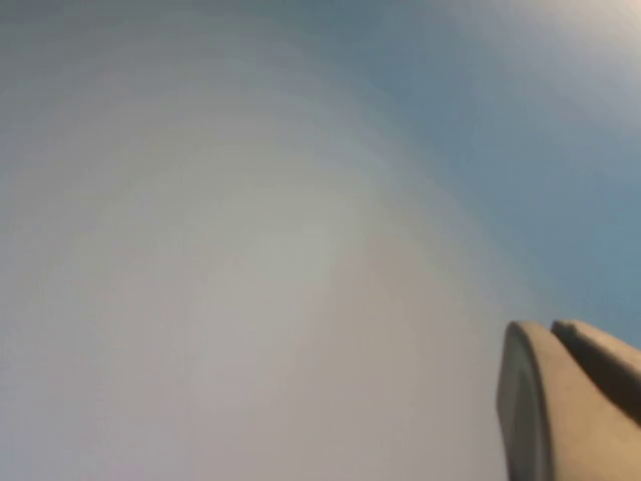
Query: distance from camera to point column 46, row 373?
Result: 81 centimeters
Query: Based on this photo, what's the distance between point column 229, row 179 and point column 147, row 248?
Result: 17 centimeters
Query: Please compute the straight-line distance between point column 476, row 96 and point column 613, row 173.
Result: 25 centimeters
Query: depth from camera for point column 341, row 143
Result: 101 centimeters
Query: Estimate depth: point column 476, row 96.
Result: 102 centimeters
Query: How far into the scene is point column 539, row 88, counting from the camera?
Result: 100 centimeters
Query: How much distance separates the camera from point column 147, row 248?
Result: 89 centimeters
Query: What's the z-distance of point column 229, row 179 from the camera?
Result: 95 centimeters
